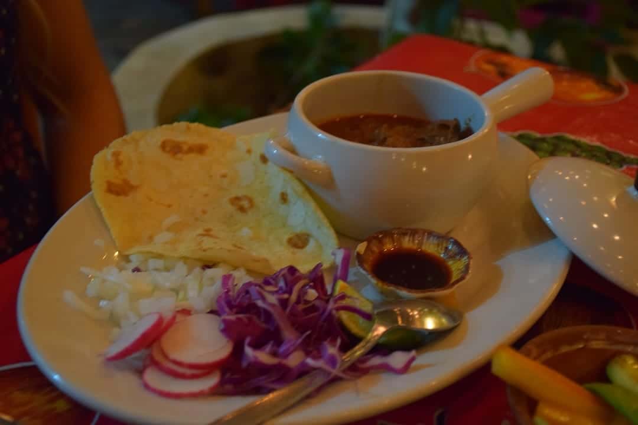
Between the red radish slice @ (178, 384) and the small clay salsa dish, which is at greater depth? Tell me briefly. The small clay salsa dish lies farther out.
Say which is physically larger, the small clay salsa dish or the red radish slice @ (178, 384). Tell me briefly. Looks like the small clay salsa dish.
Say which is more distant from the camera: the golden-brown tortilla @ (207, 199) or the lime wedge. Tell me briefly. The golden-brown tortilla is the farther one.
